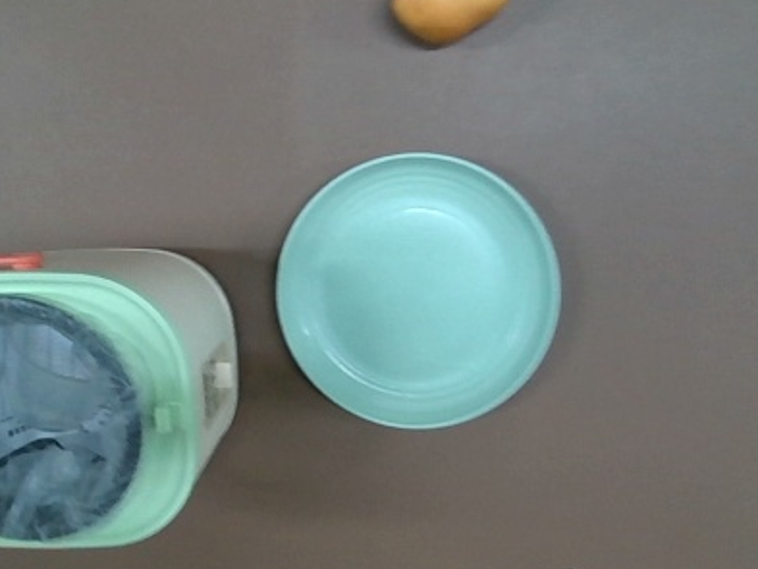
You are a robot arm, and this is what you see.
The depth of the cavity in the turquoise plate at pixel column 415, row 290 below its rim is 0.02 m.
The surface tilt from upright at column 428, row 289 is 89°.
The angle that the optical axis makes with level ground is 80°.
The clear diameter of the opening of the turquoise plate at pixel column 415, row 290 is 0.19 m.
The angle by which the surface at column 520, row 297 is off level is 23°.
